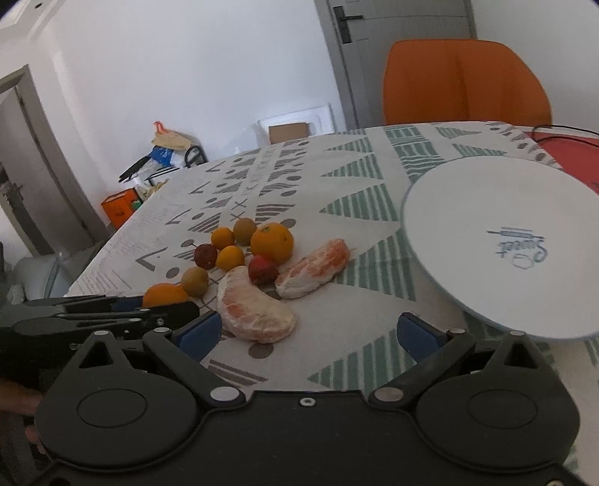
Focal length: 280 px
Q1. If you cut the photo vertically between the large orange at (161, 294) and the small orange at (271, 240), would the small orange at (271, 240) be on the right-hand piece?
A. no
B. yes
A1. B

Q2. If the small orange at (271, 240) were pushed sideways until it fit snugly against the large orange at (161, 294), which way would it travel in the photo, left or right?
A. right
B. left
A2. B

